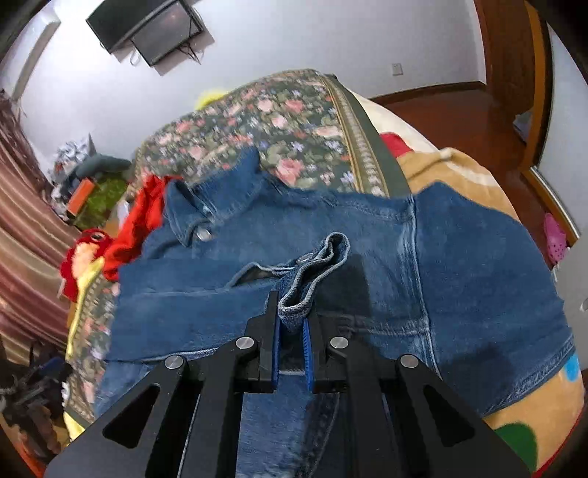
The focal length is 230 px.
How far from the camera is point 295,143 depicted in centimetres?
36.6

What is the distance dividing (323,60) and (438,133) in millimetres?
827

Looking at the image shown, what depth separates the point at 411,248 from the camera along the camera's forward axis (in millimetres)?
161

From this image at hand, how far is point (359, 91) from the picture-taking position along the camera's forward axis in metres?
1.242

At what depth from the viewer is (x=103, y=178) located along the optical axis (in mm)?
1277

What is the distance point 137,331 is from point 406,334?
29.5 cm

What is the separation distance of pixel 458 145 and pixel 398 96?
655 millimetres

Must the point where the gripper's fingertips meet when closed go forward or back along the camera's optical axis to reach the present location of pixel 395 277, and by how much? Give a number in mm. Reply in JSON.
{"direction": "forward", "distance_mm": 36}

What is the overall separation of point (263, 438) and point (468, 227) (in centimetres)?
22.5

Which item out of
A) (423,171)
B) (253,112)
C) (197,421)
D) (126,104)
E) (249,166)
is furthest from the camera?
(126,104)

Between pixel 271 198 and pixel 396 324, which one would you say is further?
pixel 271 198

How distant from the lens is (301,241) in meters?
0.242

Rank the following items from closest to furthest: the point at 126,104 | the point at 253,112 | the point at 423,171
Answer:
the point at 423,171, the point at 253,112, the point at 126,104

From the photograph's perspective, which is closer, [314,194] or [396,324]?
[396,324]

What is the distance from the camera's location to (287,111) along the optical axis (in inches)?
18.57

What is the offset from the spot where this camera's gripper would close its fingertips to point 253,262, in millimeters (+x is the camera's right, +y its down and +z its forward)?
(-37, -16, 113)

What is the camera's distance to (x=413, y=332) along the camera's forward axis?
138mm

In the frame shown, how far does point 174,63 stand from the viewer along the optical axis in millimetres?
950

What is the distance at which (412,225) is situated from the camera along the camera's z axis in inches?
6.97

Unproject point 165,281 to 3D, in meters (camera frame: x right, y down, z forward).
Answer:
(-0.168, 0.053, 0.278)

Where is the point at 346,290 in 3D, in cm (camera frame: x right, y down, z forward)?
(4.9, 3.8, 17.9)

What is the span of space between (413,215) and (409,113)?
4.758 ft

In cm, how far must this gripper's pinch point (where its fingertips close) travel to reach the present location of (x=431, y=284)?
10.9

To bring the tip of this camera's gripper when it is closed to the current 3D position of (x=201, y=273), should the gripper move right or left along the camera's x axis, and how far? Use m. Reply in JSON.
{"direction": "left", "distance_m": 0.106}

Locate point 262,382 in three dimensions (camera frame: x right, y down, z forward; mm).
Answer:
(-8, 45, 63)

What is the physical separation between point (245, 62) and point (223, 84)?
0.205 meters

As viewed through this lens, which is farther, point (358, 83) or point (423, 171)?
point (358, 83)
